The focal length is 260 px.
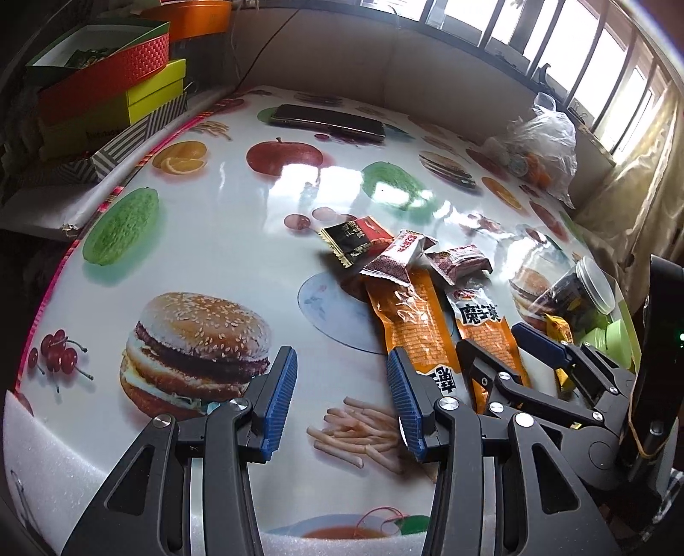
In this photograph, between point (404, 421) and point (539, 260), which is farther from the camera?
point (539, 260)

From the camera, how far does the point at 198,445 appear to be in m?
0.062

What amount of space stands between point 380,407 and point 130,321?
0.162 metres

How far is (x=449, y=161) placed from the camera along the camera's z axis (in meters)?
0.346

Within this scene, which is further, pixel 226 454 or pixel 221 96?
pixel 221 96

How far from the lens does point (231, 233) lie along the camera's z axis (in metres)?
0.180

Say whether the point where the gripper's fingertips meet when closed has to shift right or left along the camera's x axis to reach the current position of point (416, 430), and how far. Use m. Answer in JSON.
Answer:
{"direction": "right", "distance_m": 0.024}

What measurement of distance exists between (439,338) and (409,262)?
5.5cm

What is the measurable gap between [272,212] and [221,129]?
189 mm

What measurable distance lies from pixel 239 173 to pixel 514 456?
10.85 inches

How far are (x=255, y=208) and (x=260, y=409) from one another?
0.166 m

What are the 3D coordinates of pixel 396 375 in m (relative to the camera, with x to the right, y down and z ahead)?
(0.024, 0.037, 0.104)

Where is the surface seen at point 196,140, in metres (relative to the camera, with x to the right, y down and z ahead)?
(-0.173, -0.177, 0.247)

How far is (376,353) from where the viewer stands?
6.07 inches

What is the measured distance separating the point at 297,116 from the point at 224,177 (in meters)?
0.170

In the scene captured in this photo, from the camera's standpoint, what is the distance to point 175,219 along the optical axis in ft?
0.579

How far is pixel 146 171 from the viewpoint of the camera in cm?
20.1

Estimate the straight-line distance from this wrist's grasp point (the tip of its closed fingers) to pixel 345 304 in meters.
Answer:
0.045

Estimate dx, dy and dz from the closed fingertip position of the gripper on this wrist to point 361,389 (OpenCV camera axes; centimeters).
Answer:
(1.3, 2.3, 1.0)

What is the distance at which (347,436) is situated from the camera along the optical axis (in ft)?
0.410

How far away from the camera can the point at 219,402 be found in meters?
0.119

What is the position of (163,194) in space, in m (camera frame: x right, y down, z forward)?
(-0.160, -0.084, 0.188)

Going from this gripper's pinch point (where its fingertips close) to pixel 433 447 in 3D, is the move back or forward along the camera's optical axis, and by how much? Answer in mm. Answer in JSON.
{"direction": "back", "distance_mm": 66}

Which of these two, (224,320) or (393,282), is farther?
(393,282)

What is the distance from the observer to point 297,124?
305 millimetres

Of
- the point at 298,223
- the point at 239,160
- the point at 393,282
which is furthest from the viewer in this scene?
the point at 239,160

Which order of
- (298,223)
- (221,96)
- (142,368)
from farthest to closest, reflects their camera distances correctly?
(221,96)
(298,223)
(142,368)
